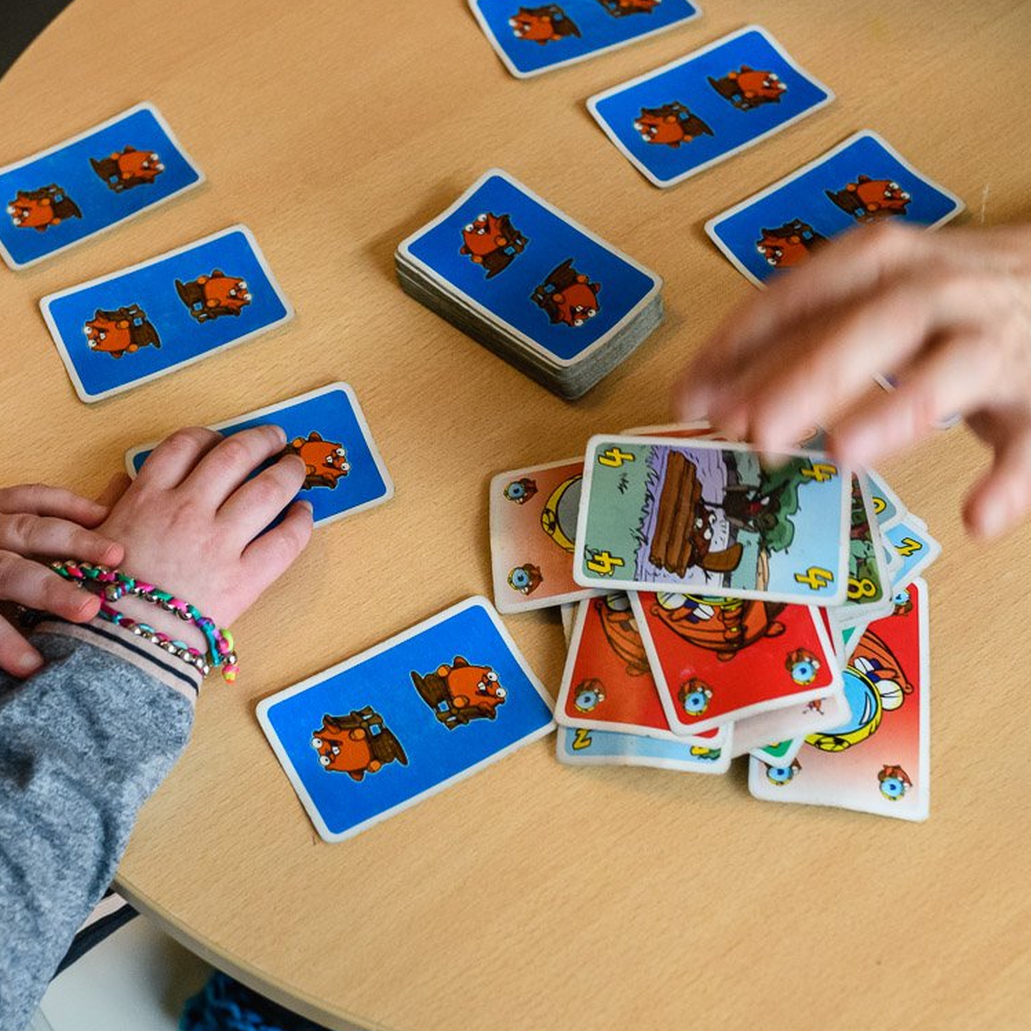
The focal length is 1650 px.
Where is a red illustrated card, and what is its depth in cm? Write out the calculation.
Pixel: (733, 656)
Edges: (647, 651), (837, 665)
Apparent size = sqrt((837 - 647)^2 + (665 - 651)^2) = 191 px
Real size ≈ 5.9 cm
Depth = focal length * real size / apparent size = 1650 * 5.9 / 191 = 51.0 cm
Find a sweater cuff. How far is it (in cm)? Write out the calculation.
Pixel: (130, 652)
Edges: (40, 622), (197, 684)
Apparent size = sqrt((197 - 40)^2 + (684 - 622)^2) = 169 px
Real size ≈ 5.3 cm
Depth = focal length * real size / apparent size = 1650 * 5.3 / 169 = 51.7 cm
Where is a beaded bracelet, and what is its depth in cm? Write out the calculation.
Pixel: (157, 598)
Edges: (53, 561), (237, 663)
Apparent size = sqrt((237 - 53)^2 + (663 - 561)^2) = 210 px
Real size ≈ 6.8 cm
Depth = focal length * real size / apparent size = 1650 * 6.8 / 210 = 53.4 cm
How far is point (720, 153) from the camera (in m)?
0.637
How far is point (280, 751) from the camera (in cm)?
51.7
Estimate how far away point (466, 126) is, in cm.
65.1
